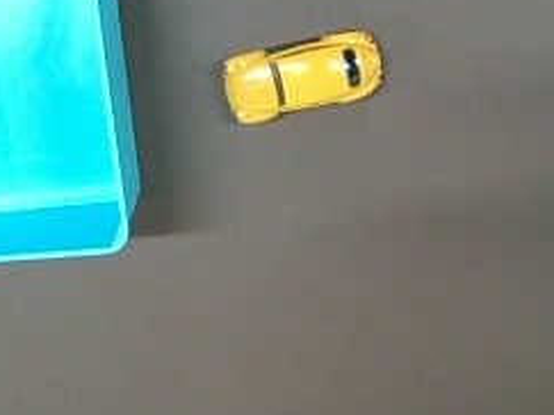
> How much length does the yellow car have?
10.5 cm.
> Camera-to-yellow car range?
58.5 cm.
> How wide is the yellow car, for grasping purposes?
4.6 cm.
